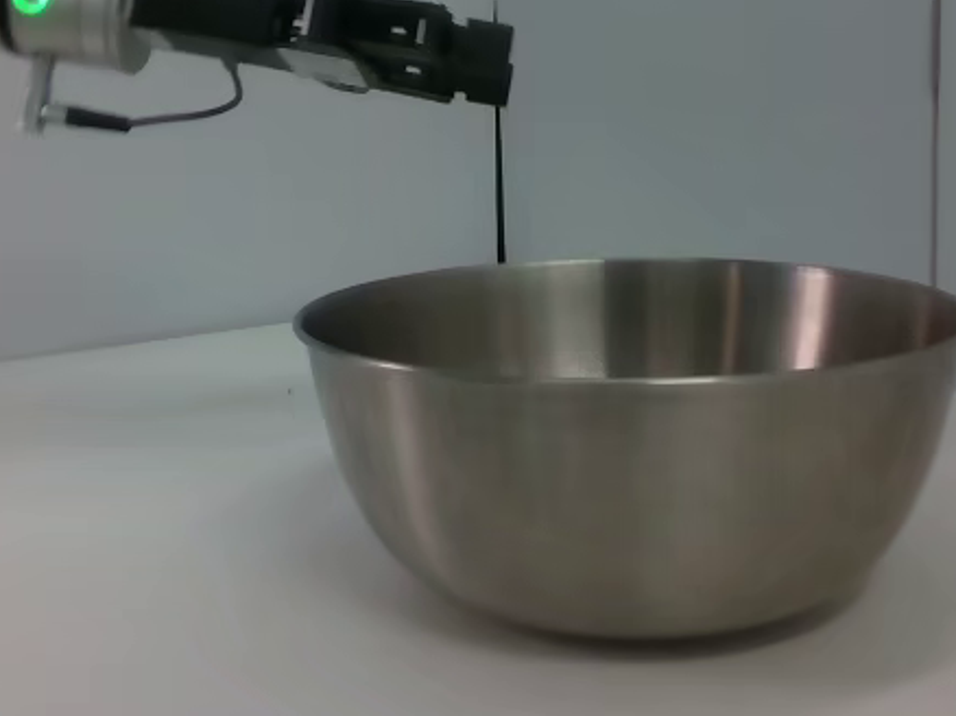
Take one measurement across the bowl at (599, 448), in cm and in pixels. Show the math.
True size: about 17.8 cm
Opposite edges: (335, 449), (935, 449)
Size in pixels = 935 - 335 = 600 px
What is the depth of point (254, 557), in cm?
46.7
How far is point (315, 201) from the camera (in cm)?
92.2
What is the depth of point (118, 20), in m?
0.540
